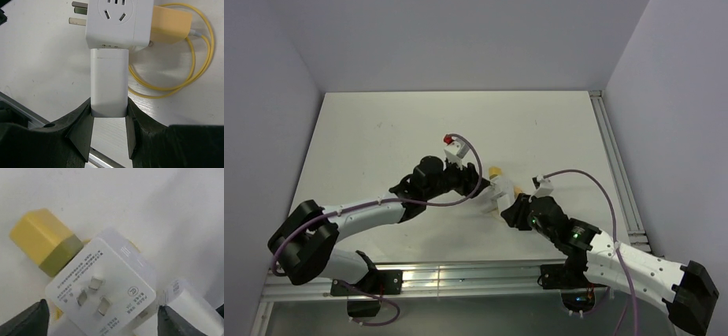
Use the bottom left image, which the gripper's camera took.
Query: Along the viewing direction, how far away is the cube seen at (104, 292)?
Result: approximately 21.7 centimeters
Query: Can you estimate how far the spot at pixel (165, 314) is from the cube seen at (104, 292)?
Result: approximately 9.2 centimeters
Query: Depth of the spot at pixel (2, 206) from the viewer?
Result: approximately 30.8 centimeters
